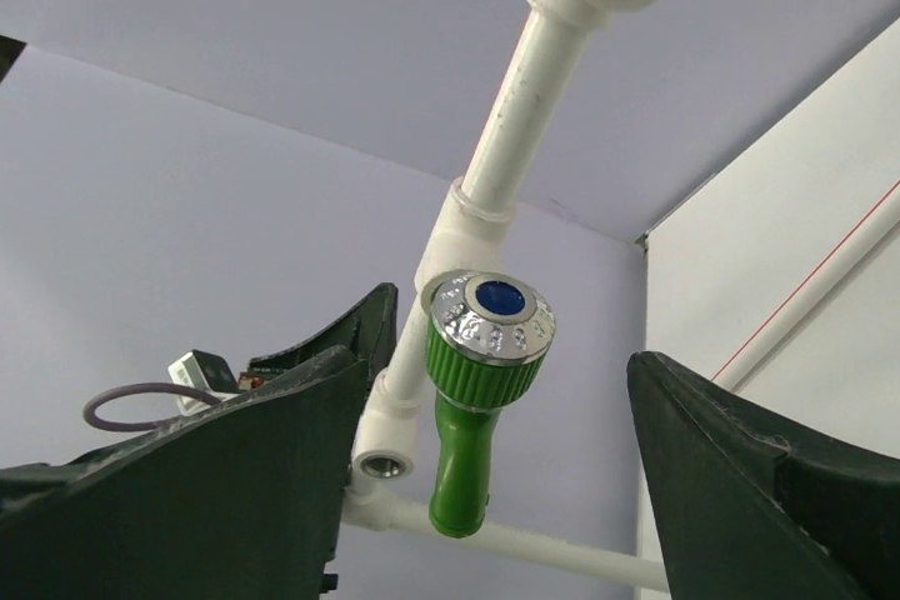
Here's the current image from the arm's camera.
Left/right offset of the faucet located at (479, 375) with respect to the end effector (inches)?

Left by 0.2 inches

